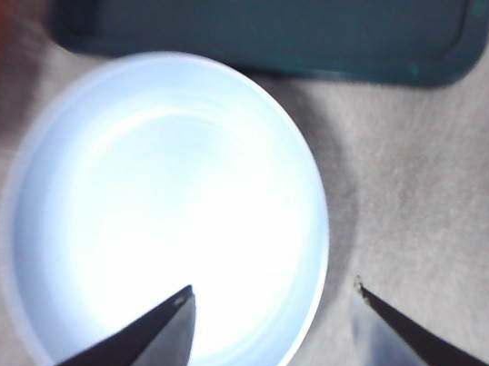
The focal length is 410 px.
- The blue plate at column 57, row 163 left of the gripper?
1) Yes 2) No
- 1
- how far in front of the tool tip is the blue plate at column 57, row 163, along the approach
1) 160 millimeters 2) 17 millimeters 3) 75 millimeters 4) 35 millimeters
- 1
